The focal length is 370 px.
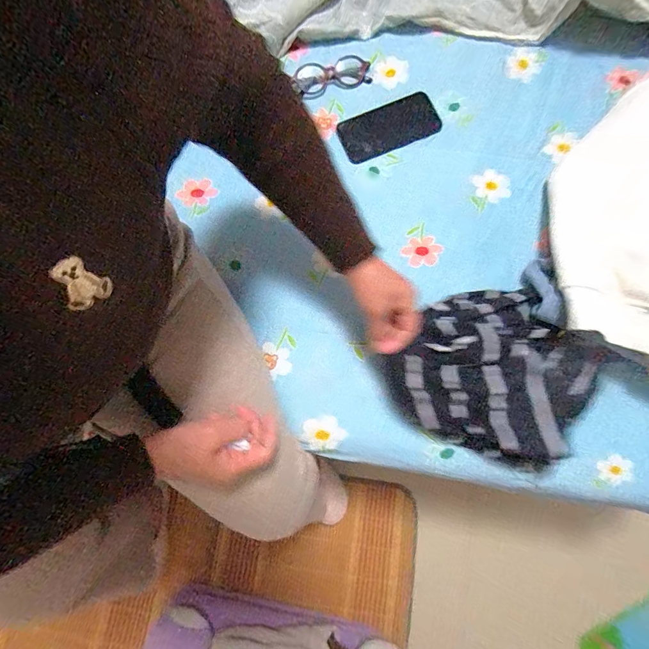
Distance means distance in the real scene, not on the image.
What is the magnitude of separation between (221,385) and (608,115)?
0.711 meters

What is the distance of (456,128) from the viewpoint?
2.019 feet

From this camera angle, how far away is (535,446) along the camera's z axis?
0.440 metres

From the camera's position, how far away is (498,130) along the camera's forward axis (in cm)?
60.9

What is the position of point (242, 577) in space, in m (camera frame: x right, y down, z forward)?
(-0.216, 0.664, 0.961)

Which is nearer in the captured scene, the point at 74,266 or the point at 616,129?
the point at 74,266

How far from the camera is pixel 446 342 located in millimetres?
430

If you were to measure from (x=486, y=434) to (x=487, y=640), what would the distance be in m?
0.885

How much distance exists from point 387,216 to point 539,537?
0.998 m

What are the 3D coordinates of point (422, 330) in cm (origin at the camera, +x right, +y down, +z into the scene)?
(11.5, 0.7, 43.2)

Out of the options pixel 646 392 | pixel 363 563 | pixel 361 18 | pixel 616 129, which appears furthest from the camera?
pixel 363 563

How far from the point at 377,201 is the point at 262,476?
0.430 m

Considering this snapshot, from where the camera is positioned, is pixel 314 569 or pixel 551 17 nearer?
pixel 551 17

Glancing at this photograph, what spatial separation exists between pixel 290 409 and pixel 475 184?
457 millimetres

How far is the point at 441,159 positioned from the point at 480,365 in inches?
14.28

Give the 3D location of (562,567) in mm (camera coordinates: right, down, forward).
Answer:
(630, 643, 971)

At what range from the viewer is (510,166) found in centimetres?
59.3

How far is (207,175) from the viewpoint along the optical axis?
60.2 centimetres

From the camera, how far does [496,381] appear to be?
1.447 ft

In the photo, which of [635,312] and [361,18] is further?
[361,18]

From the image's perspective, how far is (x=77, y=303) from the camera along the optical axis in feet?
0.679

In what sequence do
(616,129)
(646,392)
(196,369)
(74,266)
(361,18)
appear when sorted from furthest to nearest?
(361,18) → (616,129) → (646,392) → (196,369) → (74,266)

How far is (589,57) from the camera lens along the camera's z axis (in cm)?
62.3
